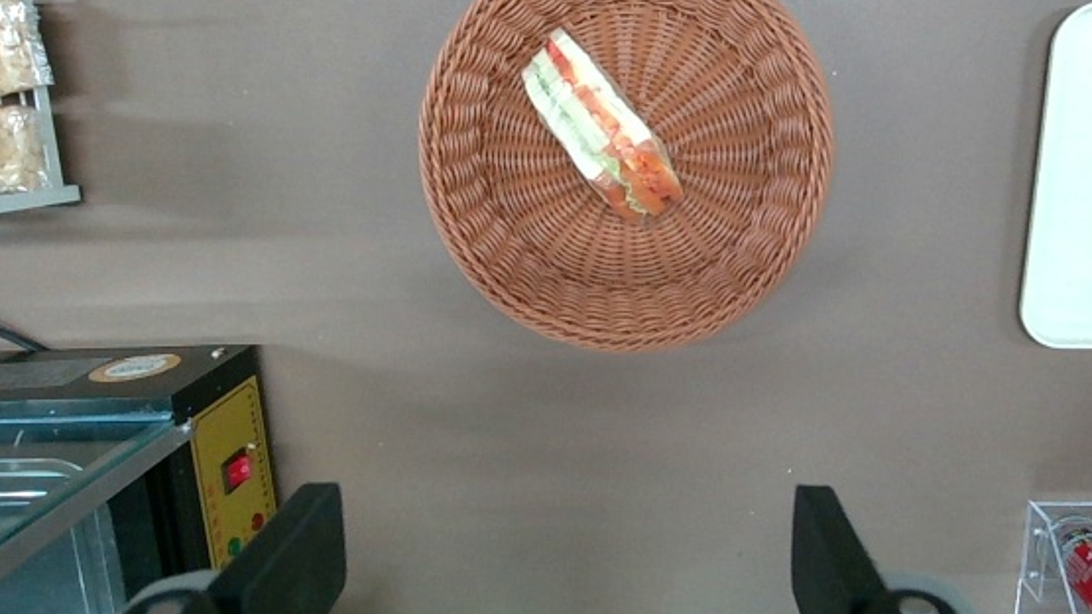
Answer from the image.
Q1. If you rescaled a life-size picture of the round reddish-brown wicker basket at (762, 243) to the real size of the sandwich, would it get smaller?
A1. yes

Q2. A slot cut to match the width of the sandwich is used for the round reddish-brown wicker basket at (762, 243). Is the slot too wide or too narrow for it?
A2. too narrow

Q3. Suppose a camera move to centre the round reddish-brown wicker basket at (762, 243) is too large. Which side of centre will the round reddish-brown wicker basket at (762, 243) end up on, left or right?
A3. left

